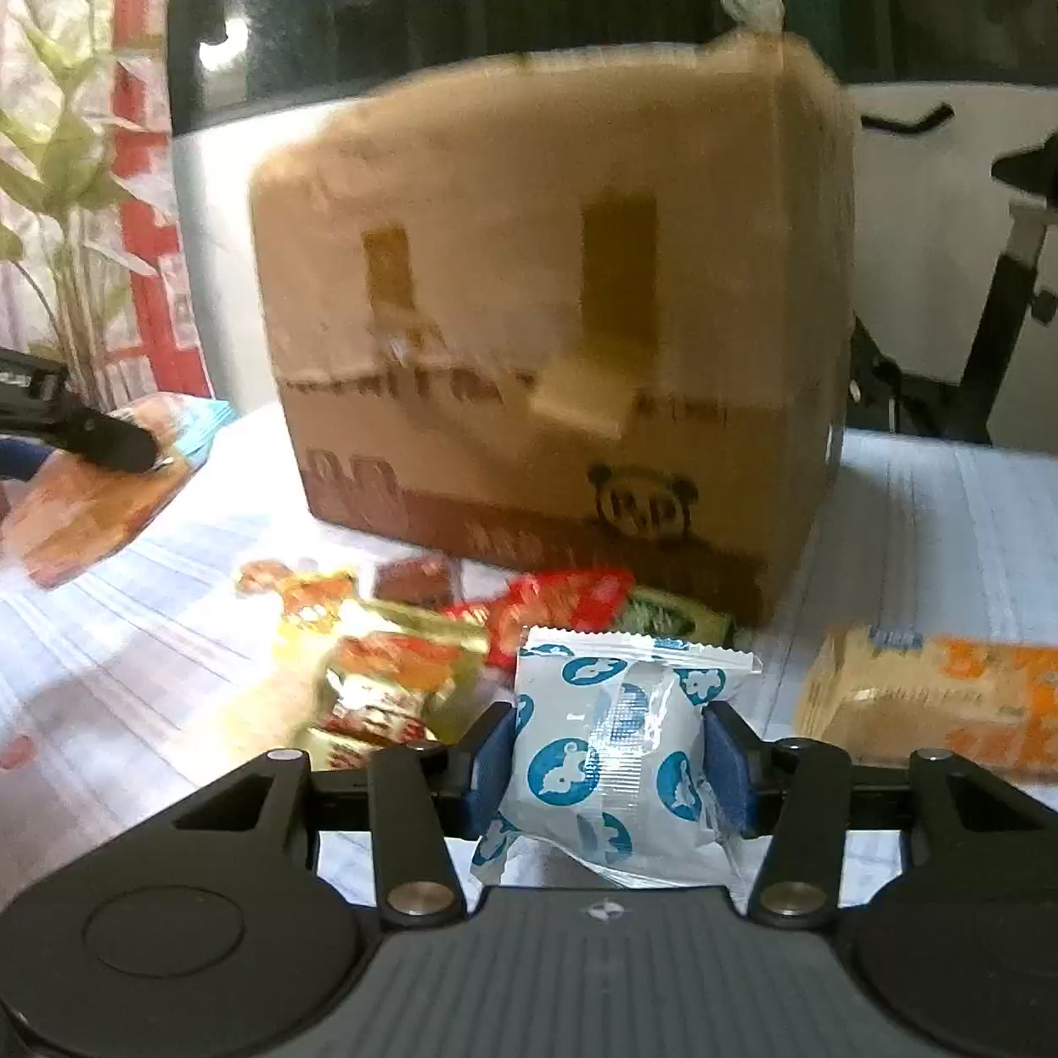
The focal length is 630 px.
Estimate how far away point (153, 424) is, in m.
0.212
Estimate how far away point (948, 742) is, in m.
0.168
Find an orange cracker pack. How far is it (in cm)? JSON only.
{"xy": [1037, 711], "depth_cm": 15.4}
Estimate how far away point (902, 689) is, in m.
0.171
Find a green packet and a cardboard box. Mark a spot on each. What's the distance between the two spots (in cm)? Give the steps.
Green packet: at (650, 610), depth ≈ 24.0 cm
Cardboard box: at (636, 216), depth ≈ 18.9 cm
Gap across the image ≈ 13.4 cm
Depth gap = 24.0 − 18.9 = 5.1 cm
Distance = √(gap across the image² + depth gap²) = √(13.4² + 5.1²) = 14.3 cm
